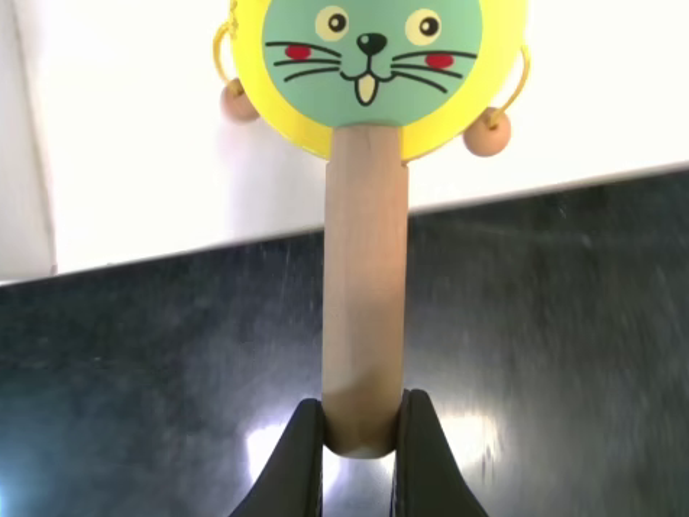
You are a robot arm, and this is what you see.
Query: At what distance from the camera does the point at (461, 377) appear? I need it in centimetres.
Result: 25.3
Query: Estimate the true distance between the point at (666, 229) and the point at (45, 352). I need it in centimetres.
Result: 34.0
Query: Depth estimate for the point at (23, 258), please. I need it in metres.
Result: 0.145
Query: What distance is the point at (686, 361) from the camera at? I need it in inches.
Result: 10.0
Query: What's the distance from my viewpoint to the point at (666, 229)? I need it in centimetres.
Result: 25.5
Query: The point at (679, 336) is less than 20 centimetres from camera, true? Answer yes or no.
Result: No.
